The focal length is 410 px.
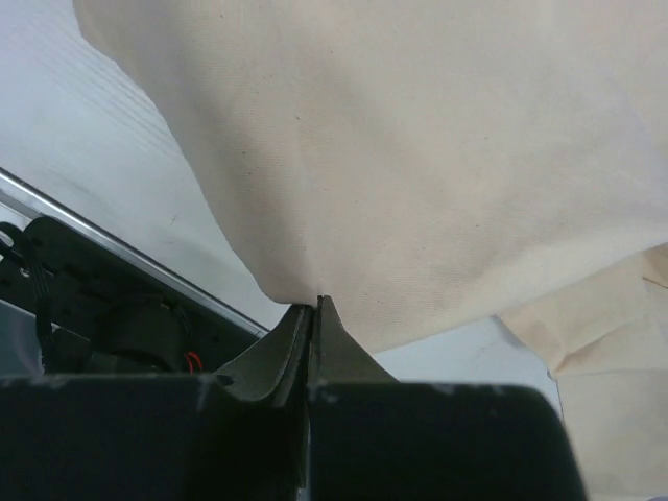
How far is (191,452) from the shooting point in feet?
0.099

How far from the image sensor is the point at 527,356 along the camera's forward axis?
16.55 inches

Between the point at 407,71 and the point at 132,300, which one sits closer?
the point at 407,71

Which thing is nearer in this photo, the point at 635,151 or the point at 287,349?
the point at 287,349

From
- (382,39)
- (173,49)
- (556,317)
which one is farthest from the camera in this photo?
(556,317)

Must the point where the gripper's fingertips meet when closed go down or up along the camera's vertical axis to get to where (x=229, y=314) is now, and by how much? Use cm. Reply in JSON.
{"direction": "down", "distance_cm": 3.0}

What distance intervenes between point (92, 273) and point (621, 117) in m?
0.392

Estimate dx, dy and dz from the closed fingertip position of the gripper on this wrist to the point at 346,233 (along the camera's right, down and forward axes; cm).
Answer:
(1.5, -3.2, 13.2)

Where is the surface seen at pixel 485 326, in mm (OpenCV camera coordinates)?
(145, 67, 386)

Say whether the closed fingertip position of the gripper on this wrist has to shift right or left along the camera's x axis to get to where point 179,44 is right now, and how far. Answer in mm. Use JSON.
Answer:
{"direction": "left", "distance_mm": 74}

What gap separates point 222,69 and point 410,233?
0.524 ft

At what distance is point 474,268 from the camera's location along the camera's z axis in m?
0.301

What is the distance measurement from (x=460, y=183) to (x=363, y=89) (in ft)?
0.318

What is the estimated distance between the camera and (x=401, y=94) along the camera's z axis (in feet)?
0.848

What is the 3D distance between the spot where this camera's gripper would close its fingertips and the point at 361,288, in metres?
0.144

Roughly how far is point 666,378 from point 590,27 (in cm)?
44.3

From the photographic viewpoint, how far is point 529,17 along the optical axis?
253 millimetres

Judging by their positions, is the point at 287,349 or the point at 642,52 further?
the point at 642,52

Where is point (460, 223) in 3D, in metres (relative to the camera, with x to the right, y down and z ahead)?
(0.093, -0.023, 0.296)

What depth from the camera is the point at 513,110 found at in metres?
0.280

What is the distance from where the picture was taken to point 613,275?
371 millimetres

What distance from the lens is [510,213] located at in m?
0.300

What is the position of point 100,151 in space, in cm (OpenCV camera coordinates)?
(-14.1, -6.3, 24.8)

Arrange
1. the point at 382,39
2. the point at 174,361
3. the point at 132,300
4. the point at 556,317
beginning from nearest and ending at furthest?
the point at 382,39 → the point at 174,361 → the point at 132,300 → the point at 556,317

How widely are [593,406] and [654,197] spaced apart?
1.009ft

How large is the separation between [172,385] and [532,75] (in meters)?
0.310

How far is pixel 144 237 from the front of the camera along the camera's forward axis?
28.0cm
